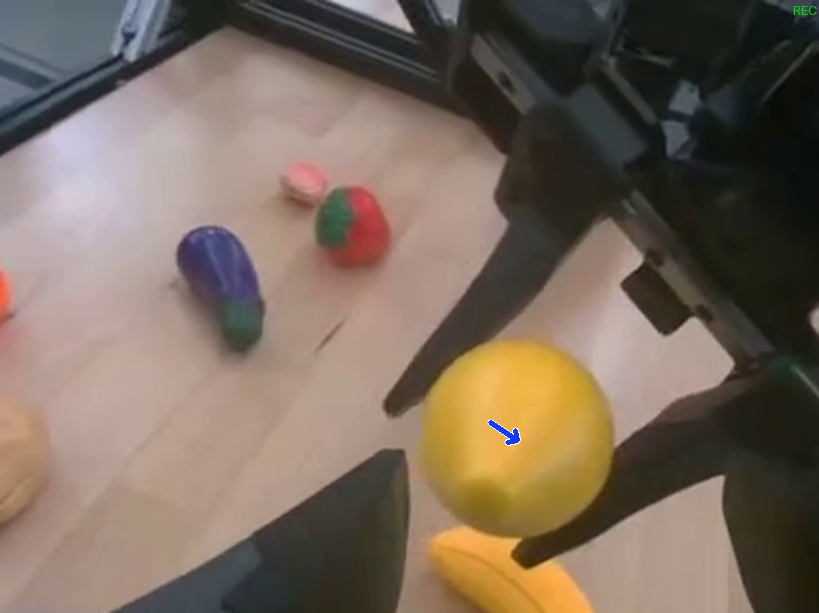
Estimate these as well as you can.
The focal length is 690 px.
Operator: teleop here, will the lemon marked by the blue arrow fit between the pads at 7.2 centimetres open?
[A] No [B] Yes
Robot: B
